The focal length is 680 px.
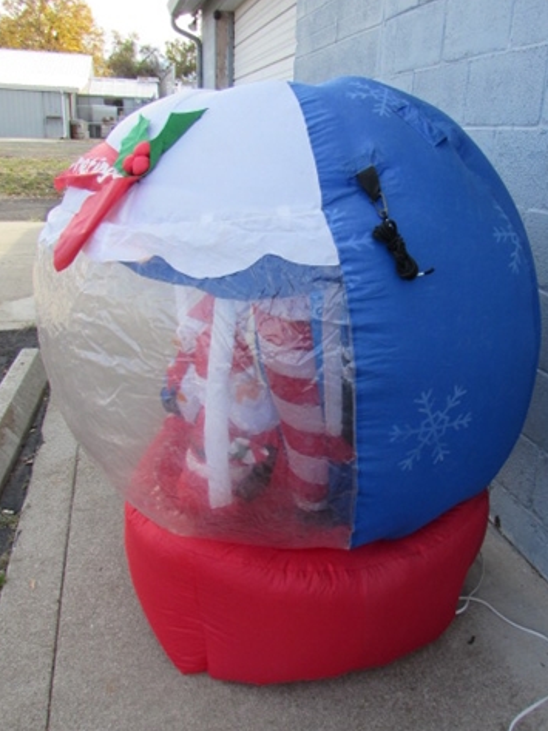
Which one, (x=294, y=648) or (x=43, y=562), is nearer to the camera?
(x=294, y=648)

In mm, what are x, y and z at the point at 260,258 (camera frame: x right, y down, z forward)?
(-28, -222, 1411)

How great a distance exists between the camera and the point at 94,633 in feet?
6.73

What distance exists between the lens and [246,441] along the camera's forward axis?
1.49m

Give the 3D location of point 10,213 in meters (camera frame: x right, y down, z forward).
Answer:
(-4.23, -2.44, 11.09)

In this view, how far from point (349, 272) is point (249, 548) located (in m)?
0.73

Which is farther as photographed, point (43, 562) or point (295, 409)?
point (43, 562)

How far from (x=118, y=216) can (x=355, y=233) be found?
0.56 metres

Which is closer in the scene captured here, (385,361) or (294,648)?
(385,361)

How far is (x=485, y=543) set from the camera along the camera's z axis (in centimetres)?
246

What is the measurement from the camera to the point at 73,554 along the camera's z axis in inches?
95.7

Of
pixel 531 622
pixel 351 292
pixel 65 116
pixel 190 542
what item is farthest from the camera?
pixel 65 116

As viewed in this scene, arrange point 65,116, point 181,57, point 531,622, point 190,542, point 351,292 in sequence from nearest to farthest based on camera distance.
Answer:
point 351,292 < point 190,542 < point 531,622 < point 65,116 < point 181,57

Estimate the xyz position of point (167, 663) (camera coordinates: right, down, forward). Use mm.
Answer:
(-299, 841, 1936)

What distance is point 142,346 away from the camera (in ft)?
4.95

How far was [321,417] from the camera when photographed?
57.4 inches

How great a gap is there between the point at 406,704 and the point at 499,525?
934 mm

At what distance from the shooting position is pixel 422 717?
1751mm

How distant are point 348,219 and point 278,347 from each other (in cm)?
31

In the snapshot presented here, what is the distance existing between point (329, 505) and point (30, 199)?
12609 mm

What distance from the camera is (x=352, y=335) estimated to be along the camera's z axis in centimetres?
141

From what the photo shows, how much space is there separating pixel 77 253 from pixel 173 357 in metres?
0.36

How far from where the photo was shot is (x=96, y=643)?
6.59ft
